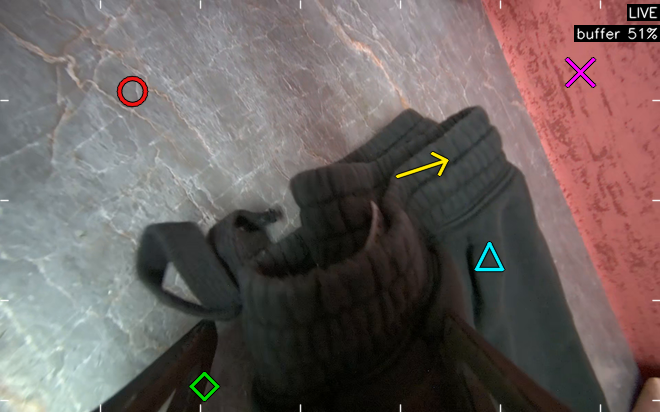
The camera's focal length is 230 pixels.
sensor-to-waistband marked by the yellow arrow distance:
132 millimetres
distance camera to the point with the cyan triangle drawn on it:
138 millimetres
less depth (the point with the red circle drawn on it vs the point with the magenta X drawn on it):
The point with the red circle drawn on it
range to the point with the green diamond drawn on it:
87 millimetres
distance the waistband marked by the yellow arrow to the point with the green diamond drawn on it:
151 millimetres
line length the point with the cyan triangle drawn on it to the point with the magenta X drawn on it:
358 millimetres
